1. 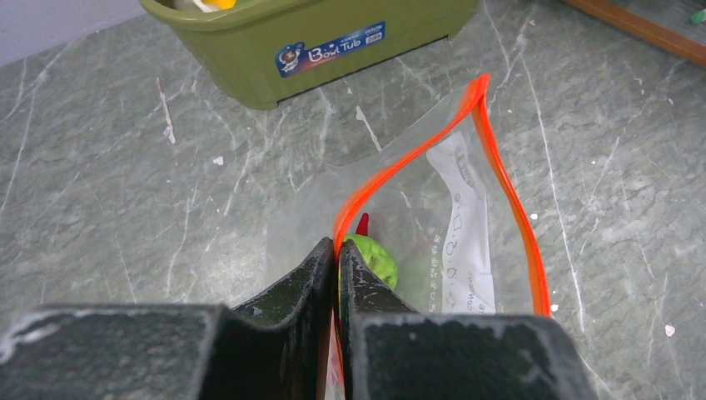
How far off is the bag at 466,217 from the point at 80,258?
The actual distance between the point at 80,258 and the bag at 466,217 is close to 17.1 in.
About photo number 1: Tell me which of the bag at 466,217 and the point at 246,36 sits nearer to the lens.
The nearer to the camera, of the bag at 466,217 and the point at 246,36, is the point at 246,36.
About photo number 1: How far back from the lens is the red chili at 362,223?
From the lens, the red chili at 362,223 is about 15.1 in away.
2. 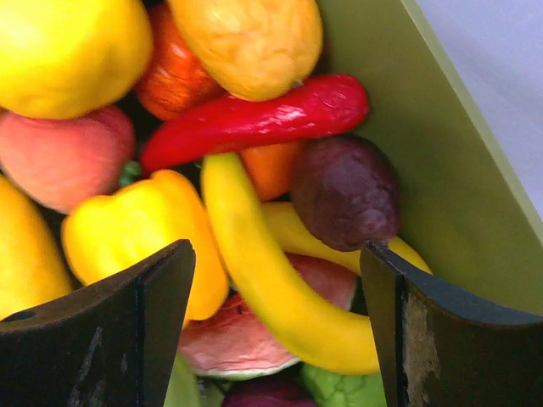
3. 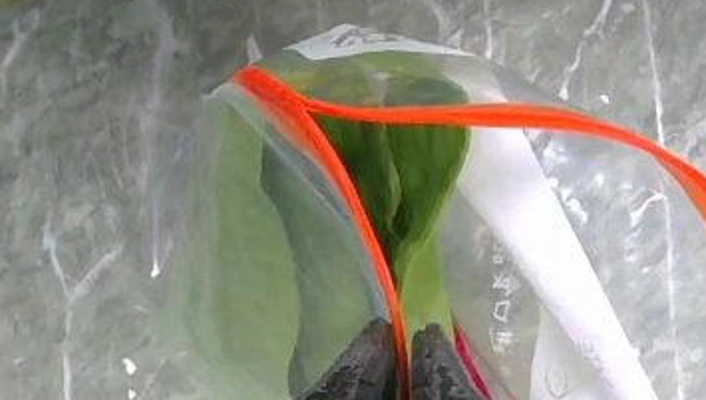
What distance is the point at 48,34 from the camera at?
In this image, the depth of the point at 48,34 is roughly 14.0 in.
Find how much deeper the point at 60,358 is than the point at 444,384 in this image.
Along the viewing axis, the point at 60,358 lies beyond the point at 444,384 by 9.1 in.
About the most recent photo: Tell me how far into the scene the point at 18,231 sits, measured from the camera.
Relative to the camera, the point at 18,231 sits at a depth of 13.4 in.
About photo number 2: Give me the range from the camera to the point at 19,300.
The distance from the camera to the point at 19,300 comes out to 7.0 in.
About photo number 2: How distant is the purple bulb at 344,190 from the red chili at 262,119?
distance from the red chili at 262,119 to the purple bulb at 344,190 is roughly 2.1 in
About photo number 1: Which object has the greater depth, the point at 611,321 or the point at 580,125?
Of the two, the point at 611,321 and the point at 580,125, the farther is the point at 580,125.
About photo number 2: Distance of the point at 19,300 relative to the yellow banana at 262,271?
The distance from the yellow banana at 262,271 to the point at 19,300 is 4.6 in.
